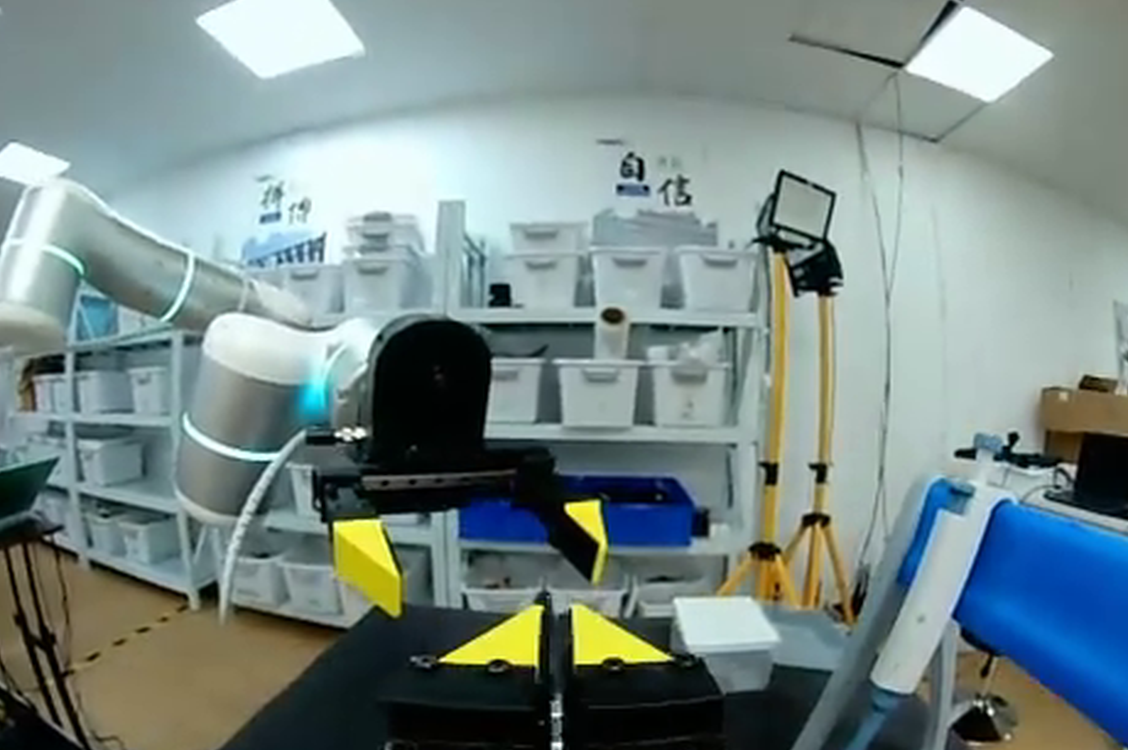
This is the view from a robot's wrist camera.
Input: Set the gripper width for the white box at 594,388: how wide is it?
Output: 25.0 cm.
